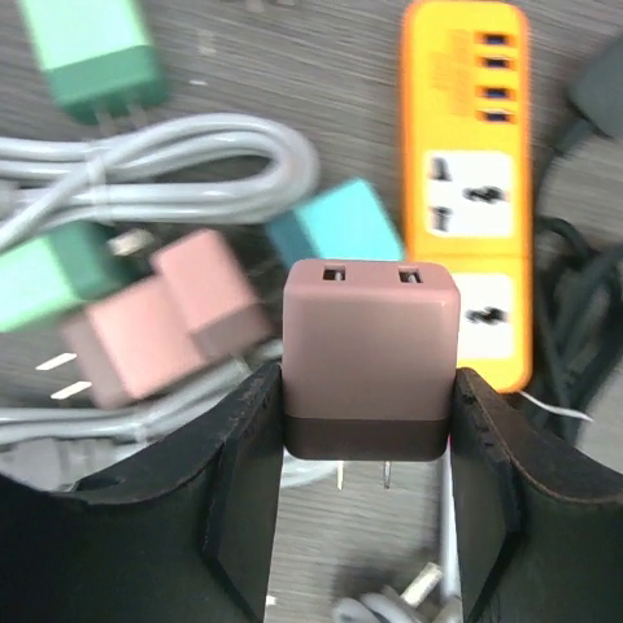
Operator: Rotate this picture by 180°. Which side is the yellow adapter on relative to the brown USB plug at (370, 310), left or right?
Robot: left
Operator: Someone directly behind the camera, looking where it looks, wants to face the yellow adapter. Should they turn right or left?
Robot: right
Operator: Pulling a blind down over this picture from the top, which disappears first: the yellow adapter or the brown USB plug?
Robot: the yellow adapter
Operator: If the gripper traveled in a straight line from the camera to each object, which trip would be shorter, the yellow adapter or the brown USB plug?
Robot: the brown USB plug
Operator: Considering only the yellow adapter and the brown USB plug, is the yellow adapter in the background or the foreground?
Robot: the background
